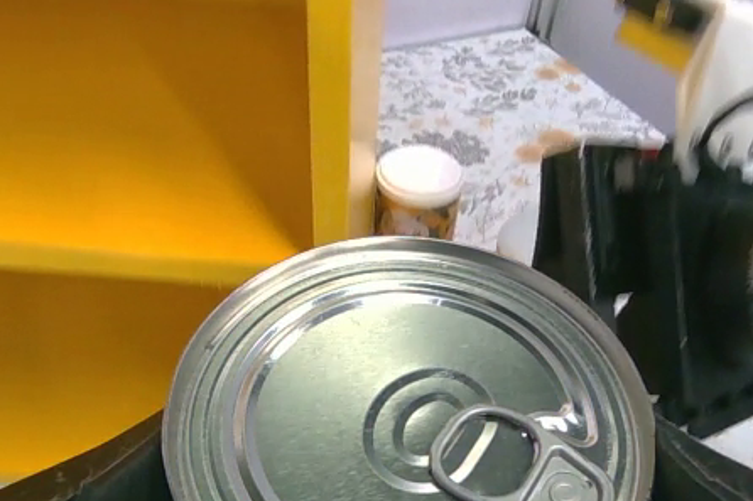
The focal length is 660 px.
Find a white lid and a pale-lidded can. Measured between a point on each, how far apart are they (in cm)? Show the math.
White lid: at (421, 176), depth: about 48.6 cm
Pale-lidded can: at (409, 434), depth: about 11.5 cm
Gap across the image: about 13.2 cm
Depth gap = 48.6 - 11.5 = 37.1 cm
Total distance = sqrt(gap across the image^2 + depth gap^2) = sqrt(13.2^2 + 37.1^2) = 39.4 cm
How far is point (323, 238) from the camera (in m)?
0.231
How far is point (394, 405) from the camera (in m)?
0.118
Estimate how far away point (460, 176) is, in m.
0.493
